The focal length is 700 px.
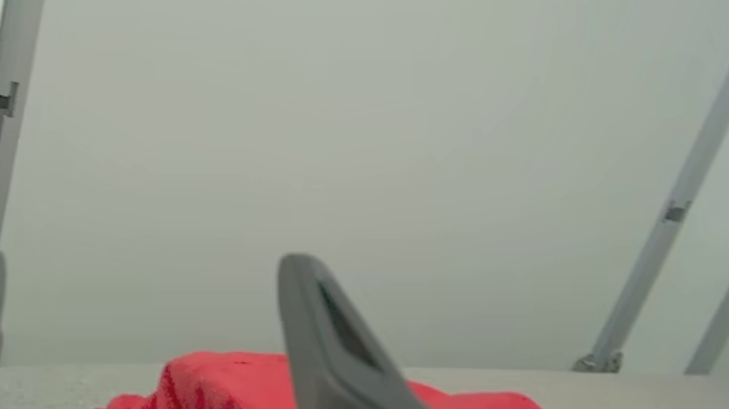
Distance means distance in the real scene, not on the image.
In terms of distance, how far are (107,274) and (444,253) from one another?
1.637 feet

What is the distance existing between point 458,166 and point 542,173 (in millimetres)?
166

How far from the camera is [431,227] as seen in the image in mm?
1009

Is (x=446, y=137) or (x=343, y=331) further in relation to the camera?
(x=446, y=137)

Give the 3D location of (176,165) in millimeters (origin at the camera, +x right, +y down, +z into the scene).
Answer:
(-197, -44, 730)

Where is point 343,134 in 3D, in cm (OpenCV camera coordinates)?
(-2.7, -8.3, 85.6)

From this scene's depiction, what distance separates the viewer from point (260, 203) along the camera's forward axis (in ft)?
2.689

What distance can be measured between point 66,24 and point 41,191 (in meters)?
0.166

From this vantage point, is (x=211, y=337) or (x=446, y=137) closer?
(x=211, y=337)

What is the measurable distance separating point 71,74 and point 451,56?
46.9 centimetres

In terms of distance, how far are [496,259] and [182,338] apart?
50.8cm

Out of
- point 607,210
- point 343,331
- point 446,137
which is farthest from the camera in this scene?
point 607,210

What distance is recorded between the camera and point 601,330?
138.1cm

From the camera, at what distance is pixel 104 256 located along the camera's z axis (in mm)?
717

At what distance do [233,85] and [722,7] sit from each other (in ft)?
2.626

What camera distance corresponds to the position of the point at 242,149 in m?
0.775

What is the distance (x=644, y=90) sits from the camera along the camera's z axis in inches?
45.88

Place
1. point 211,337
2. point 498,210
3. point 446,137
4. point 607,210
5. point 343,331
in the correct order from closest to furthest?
1. point 343,331
2. point 211,337
3. point 446,137
4. point 498,210
5. point 607,210

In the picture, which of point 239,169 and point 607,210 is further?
point 607,210

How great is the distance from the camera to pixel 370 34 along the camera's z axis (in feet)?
2.702

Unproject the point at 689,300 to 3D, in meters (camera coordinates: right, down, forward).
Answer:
(0.518, 0.161, 1.332)

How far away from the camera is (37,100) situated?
61.0 centimetres

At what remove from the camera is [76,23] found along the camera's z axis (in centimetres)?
60.9
